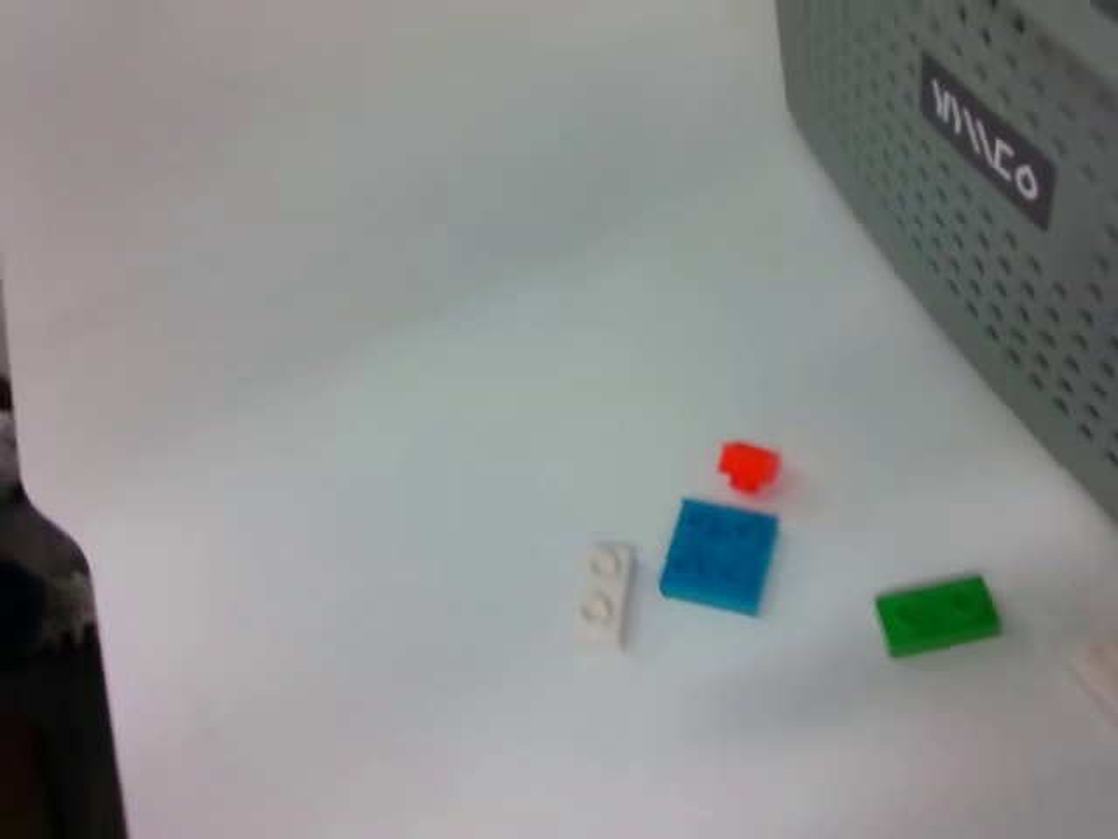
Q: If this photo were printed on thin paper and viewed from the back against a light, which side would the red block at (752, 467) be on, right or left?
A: left
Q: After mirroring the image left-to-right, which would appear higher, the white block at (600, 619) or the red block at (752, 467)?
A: the red block
